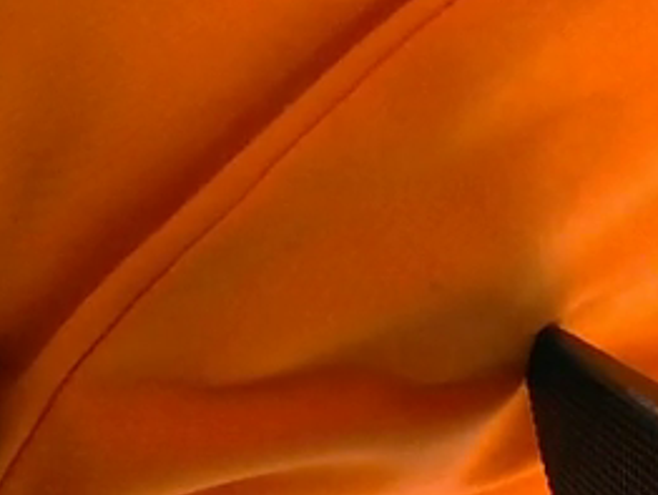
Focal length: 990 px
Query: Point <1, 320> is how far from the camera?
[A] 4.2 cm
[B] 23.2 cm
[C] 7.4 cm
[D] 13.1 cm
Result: D
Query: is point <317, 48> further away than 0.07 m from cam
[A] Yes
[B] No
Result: A
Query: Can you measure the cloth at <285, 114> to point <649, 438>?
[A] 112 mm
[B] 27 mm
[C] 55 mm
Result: C
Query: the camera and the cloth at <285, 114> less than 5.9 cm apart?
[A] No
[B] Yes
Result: A
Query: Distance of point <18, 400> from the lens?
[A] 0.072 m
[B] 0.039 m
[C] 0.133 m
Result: C
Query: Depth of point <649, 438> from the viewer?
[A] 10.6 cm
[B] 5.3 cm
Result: A
